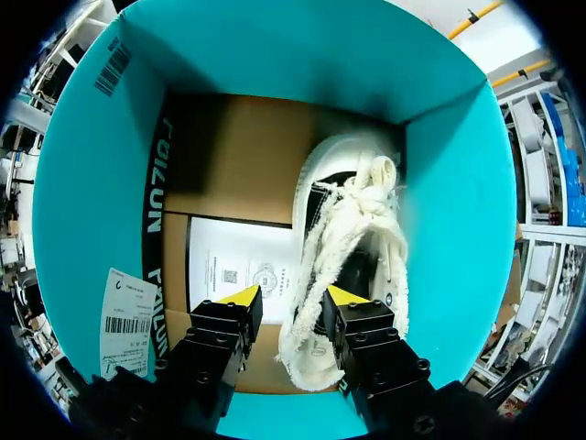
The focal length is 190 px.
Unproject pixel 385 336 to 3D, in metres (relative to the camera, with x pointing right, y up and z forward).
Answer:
(0.039, -0.052, 0.066)

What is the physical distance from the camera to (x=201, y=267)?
0.18 m

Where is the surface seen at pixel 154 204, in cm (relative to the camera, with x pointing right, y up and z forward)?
(-13.8, 1.3, 15.4)

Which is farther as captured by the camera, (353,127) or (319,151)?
(353,127)

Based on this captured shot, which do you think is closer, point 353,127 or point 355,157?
point 355,157

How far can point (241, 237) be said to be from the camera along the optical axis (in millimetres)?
189

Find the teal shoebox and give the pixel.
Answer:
(92, 182)

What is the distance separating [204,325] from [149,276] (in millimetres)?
125

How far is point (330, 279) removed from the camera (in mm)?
113

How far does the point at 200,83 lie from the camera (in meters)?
0.15

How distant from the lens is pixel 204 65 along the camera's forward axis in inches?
4.73

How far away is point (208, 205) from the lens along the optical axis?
183 millimetres

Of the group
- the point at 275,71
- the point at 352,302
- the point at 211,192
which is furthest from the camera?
the point at 211,192

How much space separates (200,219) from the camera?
18.3cm

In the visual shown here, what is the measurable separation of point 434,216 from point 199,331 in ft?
0.61

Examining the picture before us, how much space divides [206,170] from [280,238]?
105 mm

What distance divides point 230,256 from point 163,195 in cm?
9.9

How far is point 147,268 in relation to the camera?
0.471 feet
